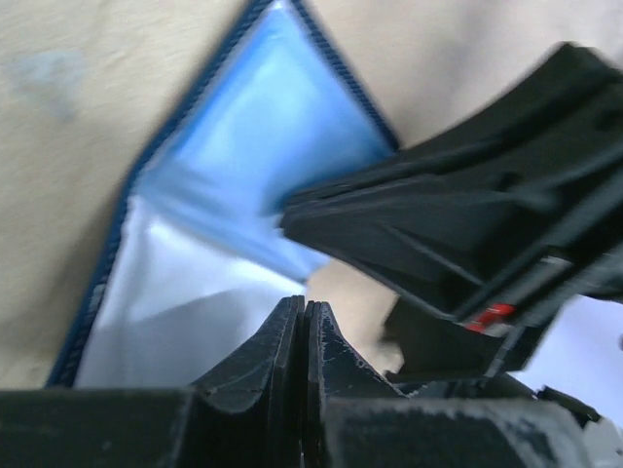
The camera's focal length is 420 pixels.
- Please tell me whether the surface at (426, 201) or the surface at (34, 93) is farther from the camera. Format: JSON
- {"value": "surface at (426, 201)"}
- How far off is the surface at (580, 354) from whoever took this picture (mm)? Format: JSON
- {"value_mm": 714}
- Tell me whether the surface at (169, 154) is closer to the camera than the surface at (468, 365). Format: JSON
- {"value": true}
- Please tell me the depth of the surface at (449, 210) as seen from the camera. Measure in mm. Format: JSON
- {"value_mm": 150}
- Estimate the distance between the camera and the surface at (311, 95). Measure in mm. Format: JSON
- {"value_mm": 161}
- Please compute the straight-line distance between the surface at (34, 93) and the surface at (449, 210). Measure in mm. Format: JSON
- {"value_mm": 129}
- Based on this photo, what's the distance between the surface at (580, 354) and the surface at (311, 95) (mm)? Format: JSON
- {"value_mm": 775}
